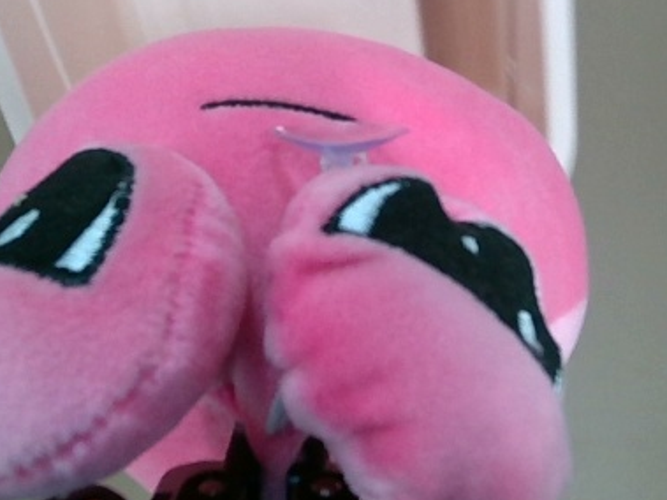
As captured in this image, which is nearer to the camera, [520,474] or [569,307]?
[520,474]

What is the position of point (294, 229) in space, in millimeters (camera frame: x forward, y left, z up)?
(112, 6, 3)

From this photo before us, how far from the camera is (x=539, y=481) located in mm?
96

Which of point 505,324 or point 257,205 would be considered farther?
point 257,205

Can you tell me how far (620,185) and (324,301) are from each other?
42.2cm

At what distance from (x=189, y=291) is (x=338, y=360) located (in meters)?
0.026

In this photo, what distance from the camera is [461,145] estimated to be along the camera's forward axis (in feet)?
0.547

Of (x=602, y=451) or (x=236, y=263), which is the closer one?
(x=236, y=263)

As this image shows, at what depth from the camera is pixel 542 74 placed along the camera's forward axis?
0.999 feet

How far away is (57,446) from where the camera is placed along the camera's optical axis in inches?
3.72

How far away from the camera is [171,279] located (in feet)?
0.352

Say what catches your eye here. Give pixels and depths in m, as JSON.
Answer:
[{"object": "toy", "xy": [298, 296], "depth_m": 0.107}]

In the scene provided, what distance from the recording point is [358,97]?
0.537 feet

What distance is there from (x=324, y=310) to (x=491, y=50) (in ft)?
0.998

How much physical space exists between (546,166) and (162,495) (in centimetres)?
13.1

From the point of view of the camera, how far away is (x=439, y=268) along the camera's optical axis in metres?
0.106

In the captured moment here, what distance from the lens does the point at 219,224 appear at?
0.387 feet

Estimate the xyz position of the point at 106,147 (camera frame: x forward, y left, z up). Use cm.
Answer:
(13.0, 4.4, 2.0)
